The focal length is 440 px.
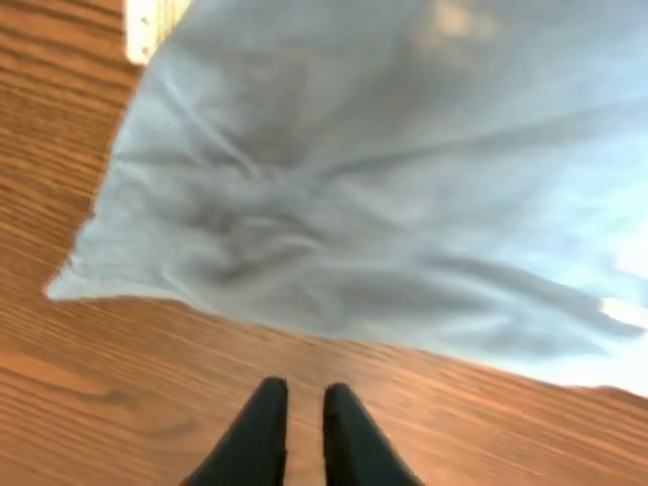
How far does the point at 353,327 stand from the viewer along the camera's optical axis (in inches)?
6.30

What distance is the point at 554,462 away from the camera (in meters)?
0.169

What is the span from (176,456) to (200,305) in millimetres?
91

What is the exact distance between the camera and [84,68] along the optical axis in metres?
0.140

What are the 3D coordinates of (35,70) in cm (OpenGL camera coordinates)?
(-9.7, 5.8, -14.3)

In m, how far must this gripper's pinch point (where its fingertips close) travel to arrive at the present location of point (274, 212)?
0.068

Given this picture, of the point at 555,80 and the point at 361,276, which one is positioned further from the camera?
the point at 361,276

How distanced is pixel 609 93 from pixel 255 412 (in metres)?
0.120

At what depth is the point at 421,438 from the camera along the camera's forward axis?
0.176 meters

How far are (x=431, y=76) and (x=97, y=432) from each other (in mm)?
217

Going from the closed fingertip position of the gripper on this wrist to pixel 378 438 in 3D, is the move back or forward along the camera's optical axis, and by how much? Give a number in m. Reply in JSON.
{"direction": "back", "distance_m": 0.028}

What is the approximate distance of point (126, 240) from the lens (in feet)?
0.527

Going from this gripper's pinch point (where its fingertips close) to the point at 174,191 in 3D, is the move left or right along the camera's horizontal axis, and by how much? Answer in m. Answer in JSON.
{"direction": "left", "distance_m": 0.047}

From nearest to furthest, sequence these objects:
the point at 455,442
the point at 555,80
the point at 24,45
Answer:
the point at 555,80, the point at 24,45, the point at 455,442

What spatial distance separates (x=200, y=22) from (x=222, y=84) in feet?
0.059

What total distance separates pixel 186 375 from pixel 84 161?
0.096 m

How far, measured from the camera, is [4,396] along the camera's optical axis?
0.212m

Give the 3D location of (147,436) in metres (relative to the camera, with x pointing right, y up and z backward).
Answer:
(-0.084, -0.092, -0.204)

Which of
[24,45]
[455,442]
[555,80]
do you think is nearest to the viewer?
[555,80]

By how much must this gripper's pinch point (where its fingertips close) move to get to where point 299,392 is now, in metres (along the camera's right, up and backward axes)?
(-0.006, -0.027, -0.082)

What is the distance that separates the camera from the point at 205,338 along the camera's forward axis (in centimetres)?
17.5

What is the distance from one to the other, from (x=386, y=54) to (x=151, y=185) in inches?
3.47

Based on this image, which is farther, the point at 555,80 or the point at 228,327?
the point at 228,327

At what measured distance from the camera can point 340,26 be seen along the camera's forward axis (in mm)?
121

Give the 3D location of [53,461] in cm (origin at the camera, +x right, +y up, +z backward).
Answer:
(-14.4, -11.6, -22.6)

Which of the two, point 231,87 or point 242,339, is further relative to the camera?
point 242,339

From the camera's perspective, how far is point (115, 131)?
0.481ft
